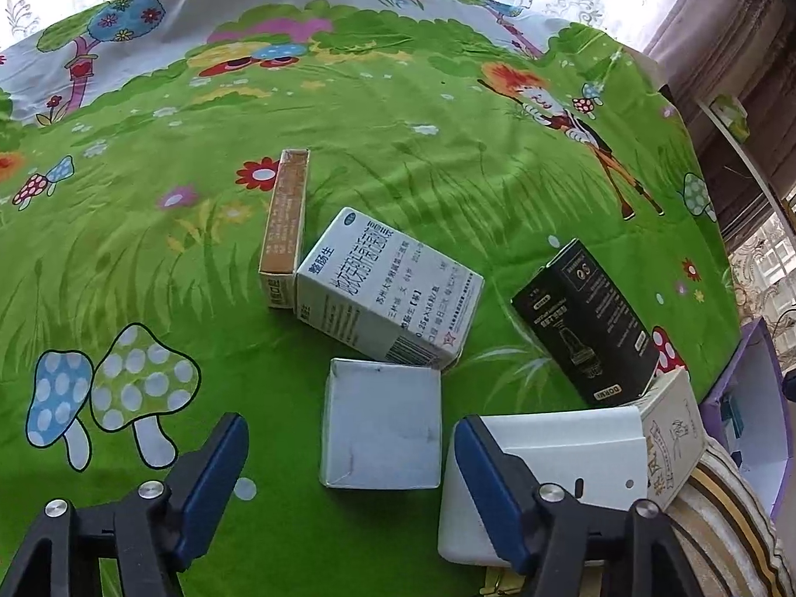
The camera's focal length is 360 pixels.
Prompt: If the gripper fingers can only open to 100 mm, is the white box at pixel column 374, row 289 narrow enough to fit between them?
A) Yes
B) No
Response: A

Prompt: Keeping the black box at pixel column 572, row 305 where it is, which way must the white box at pixel column 374, row 289 be moved to reach it, right or left?
A) left
B) right
Response: B

